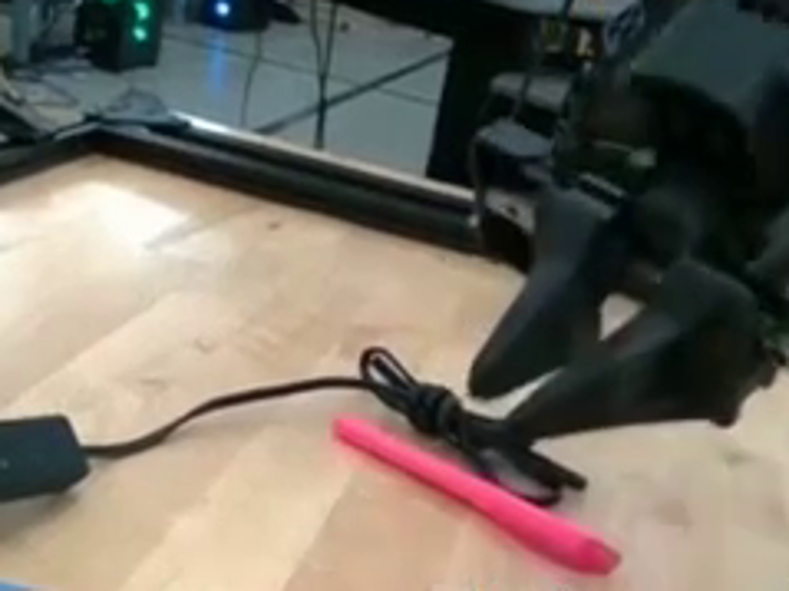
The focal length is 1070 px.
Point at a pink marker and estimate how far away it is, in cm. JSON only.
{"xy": [559, 536], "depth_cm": 42.3}
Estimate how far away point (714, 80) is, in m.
0.317
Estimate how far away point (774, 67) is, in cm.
31.2
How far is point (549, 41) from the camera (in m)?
1.084
